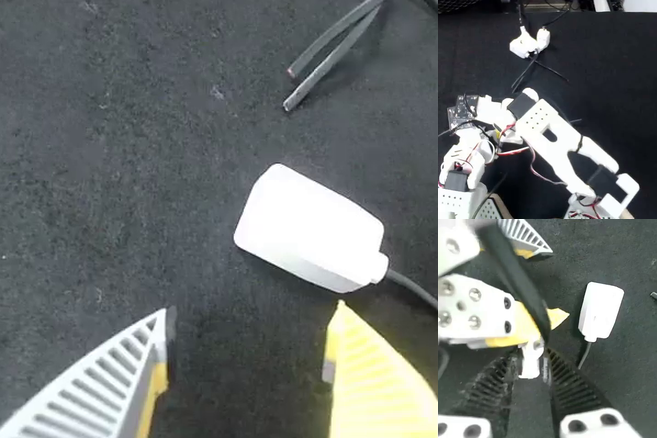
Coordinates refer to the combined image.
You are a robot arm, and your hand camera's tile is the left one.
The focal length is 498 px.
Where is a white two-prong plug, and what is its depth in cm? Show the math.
Position in the image: (308, 227)
Edges: (246, 199), (384, 268)
Apparent size = sqrt((384 - 246)^2 + (268 - 199)^2) = 154 px
True size: about 5.6 cm
Distance from the camera = focal length * true size / apparent size = 498 * 5.6 / 154 = 18.1 cm
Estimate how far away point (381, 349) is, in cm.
10.5
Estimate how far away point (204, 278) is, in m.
0.181
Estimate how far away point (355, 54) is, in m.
0.237
